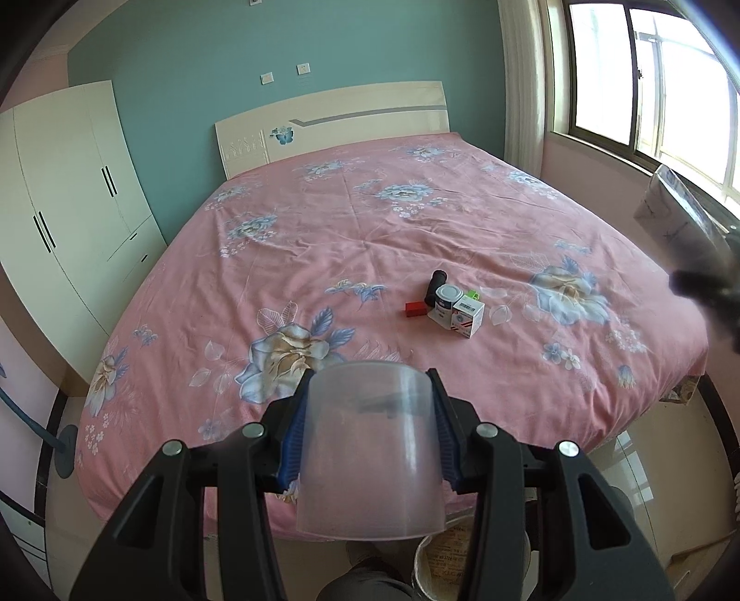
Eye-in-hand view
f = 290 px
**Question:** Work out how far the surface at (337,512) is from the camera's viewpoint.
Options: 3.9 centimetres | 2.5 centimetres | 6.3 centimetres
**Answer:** 6.3 centimetres

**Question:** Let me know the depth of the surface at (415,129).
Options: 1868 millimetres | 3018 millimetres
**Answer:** 1868 millimetres

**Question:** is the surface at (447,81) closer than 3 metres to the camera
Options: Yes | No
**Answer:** Yes

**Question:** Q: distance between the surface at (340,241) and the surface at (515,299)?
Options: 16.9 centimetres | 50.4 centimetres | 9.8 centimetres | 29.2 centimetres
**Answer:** 50.4 centimetres

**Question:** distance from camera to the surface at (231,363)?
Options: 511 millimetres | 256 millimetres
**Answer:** 511 millimetres

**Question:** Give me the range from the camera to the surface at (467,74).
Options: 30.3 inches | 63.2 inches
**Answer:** 63.2 inches

